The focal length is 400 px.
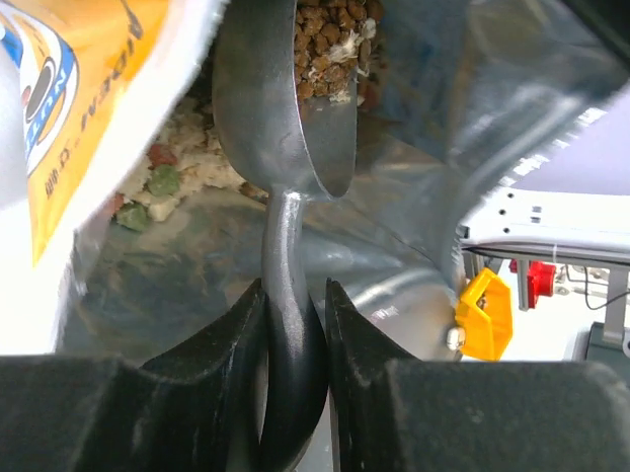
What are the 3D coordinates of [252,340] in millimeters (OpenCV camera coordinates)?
(-15, 26, 97)

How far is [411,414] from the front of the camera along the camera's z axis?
0.033 metres

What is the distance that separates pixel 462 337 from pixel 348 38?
0.798 meters

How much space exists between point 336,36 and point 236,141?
0.251ft

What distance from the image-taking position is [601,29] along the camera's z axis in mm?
107

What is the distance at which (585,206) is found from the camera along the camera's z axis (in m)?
0.365

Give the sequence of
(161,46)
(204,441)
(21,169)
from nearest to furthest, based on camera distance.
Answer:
1. (204,441)
2. (161,46)
3. (21,169)

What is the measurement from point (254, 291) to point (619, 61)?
125 mm

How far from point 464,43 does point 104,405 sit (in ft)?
0.509

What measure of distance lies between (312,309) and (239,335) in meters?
0.035

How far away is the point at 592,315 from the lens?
264.1 cm

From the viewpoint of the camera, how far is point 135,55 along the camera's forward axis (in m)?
0.094

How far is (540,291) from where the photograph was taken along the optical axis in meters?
1.348

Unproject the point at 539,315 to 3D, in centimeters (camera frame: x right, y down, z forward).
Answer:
(160.8, 57.0, 280.8)

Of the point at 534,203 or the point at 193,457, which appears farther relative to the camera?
the point at 534,203

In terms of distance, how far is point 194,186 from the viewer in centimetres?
20.8

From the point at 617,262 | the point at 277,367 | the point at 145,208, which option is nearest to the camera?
the point at 277,367

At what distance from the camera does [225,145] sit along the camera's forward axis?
0.441ft

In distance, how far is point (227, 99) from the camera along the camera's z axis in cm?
12.7

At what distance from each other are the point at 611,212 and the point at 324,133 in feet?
1.051

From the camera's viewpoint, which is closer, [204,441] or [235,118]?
[204,441]

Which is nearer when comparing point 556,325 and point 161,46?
point 161,46

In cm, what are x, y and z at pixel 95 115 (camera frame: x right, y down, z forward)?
(-5.6, -3.0, 10.0)
